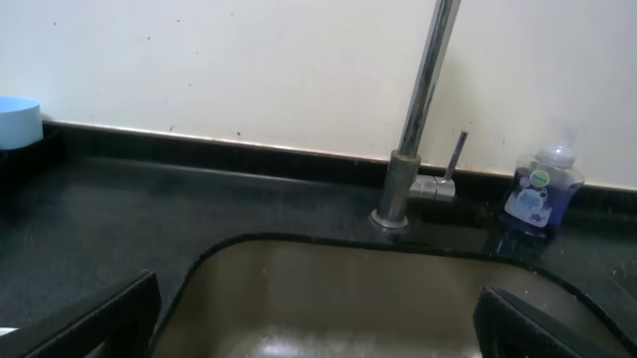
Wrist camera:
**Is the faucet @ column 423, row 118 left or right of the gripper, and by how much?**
Right 108 mm

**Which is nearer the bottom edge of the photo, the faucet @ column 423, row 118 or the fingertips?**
The fingertips

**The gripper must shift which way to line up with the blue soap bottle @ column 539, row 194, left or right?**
Right

